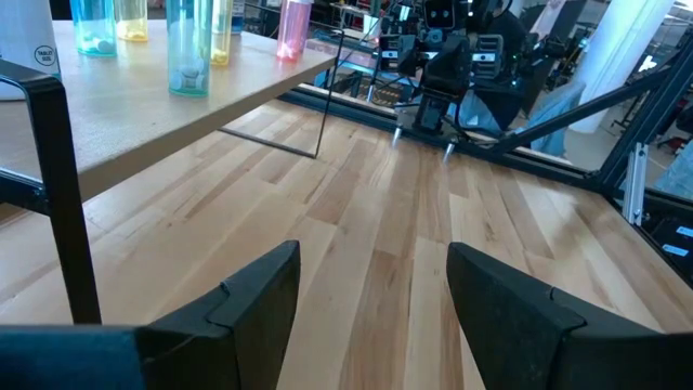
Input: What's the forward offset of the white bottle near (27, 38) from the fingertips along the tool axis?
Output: 6 cm
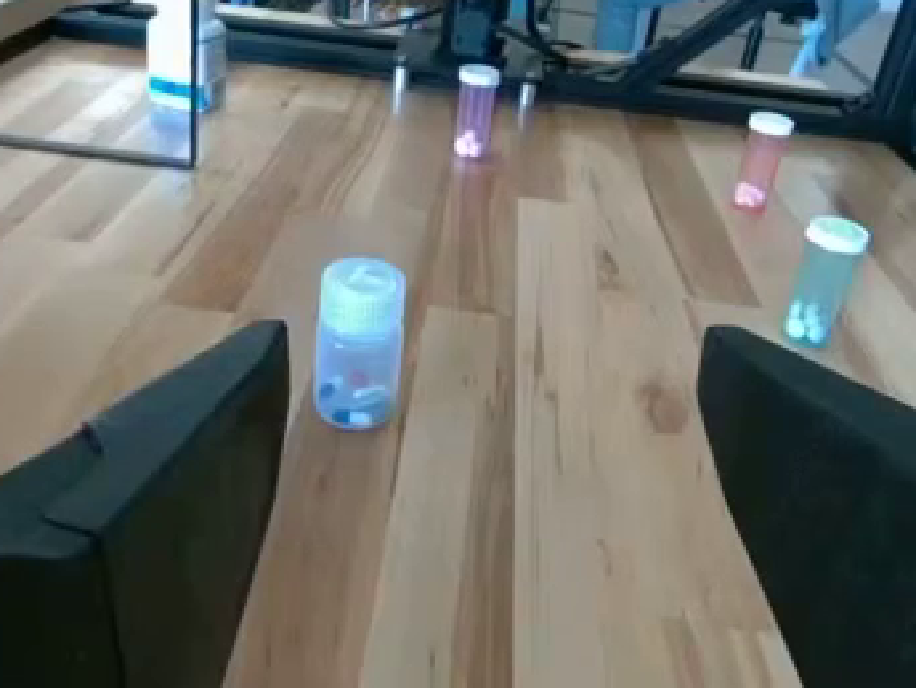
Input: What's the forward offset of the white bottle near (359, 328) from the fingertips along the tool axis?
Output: 19 cm
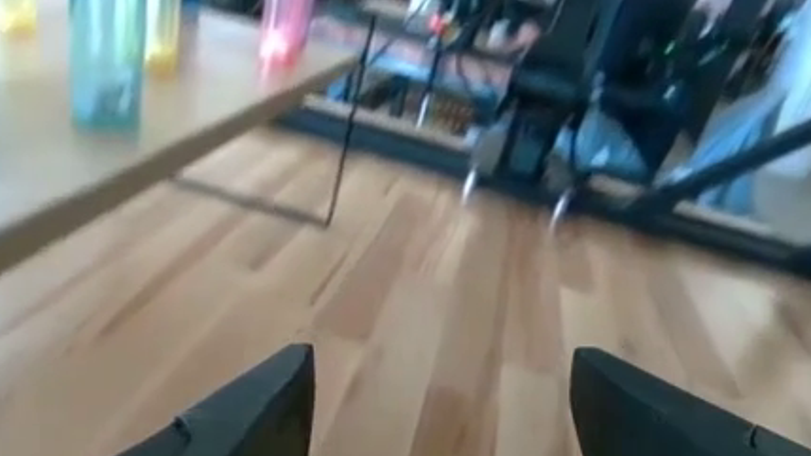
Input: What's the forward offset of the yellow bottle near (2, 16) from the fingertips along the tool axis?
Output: 22 cm
